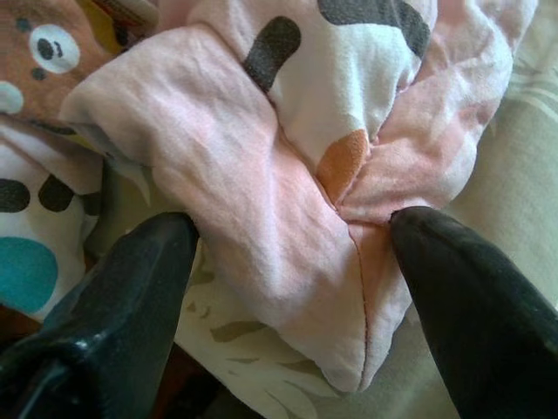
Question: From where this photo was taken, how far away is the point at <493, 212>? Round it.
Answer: 5 inches.

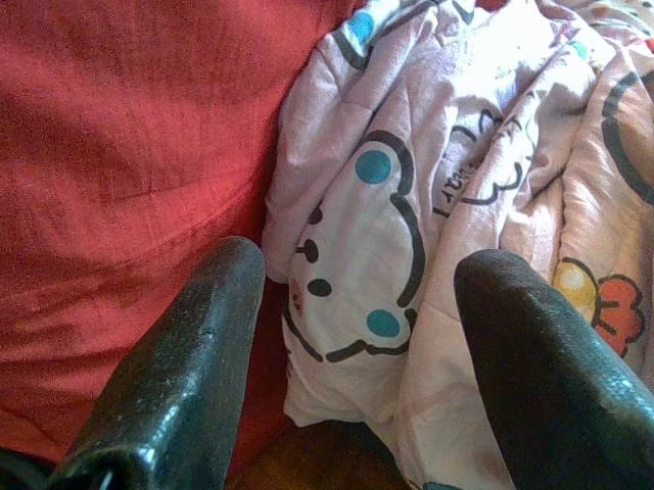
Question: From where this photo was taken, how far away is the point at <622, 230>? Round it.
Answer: 11 inches.

